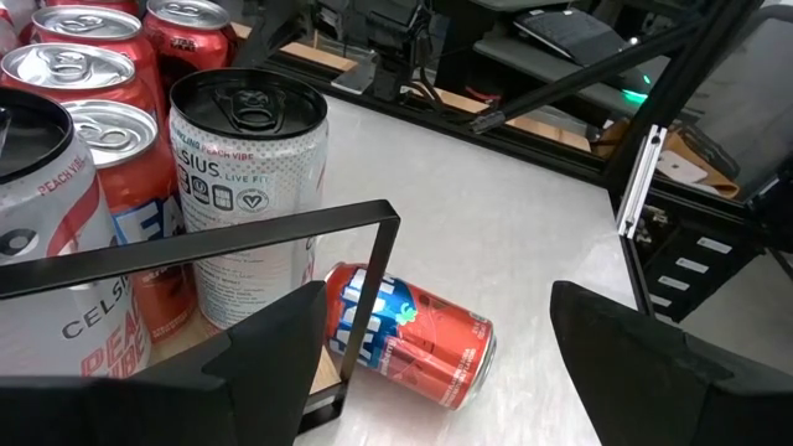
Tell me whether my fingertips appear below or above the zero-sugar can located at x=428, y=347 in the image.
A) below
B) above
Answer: B)
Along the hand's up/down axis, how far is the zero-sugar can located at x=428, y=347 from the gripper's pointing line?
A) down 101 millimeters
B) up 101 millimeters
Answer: A)
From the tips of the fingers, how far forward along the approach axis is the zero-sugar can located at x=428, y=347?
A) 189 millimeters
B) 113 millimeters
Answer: B)
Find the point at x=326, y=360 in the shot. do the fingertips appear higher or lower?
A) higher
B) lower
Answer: A)
